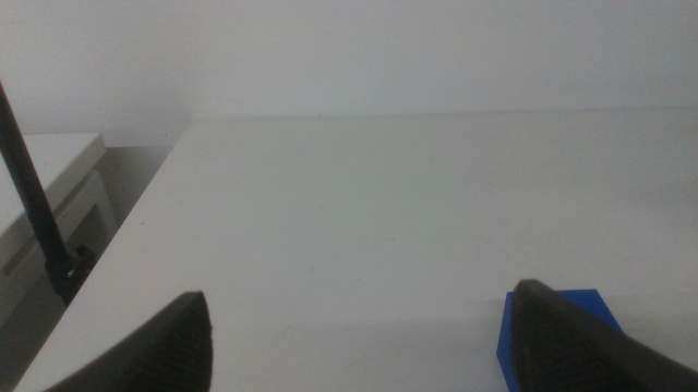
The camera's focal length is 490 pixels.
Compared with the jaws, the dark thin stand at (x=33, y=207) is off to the left.
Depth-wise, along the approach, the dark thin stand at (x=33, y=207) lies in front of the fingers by 27.8 cm.
